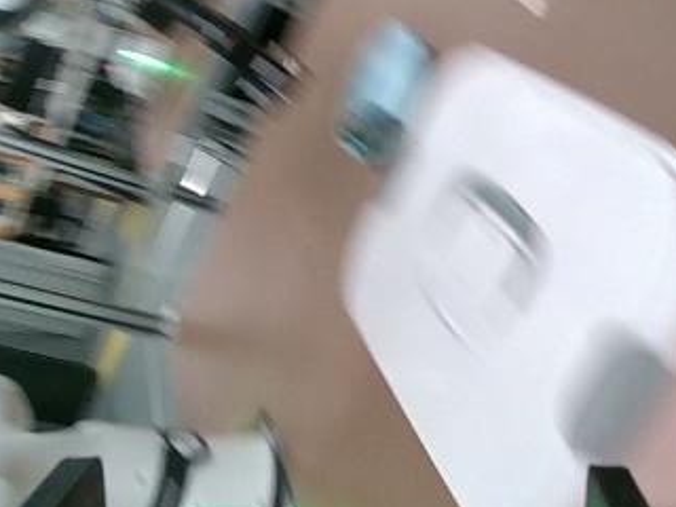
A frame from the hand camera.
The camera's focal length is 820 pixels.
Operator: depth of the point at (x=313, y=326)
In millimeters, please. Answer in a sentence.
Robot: From the viewpoint of this photo, the point at (x=313, y=326) is 1085 mm away.
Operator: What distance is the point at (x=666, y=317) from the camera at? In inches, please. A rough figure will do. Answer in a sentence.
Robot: The point at (x=666, y=317) sits 15 in from the camera.
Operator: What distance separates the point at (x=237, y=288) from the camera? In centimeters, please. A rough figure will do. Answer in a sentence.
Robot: The point at (x=237, y=288) has a depth from the camera of 138 cm.
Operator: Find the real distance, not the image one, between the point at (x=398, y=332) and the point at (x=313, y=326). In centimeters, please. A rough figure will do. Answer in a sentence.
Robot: The point at (x=313, y=326) lies at a distance from the point at (x=398, y=332) of about 52 cm.
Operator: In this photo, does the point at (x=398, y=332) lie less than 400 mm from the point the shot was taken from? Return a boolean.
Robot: False
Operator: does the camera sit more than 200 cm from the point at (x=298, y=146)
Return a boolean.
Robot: False
